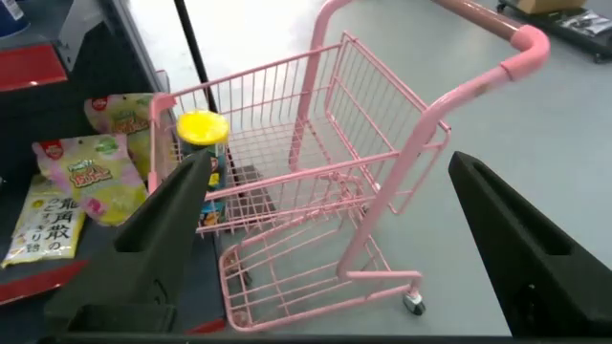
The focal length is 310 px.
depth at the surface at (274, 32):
2.43 m
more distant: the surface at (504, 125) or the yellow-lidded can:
The surface at (504, 125)
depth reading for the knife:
Can't see any knife
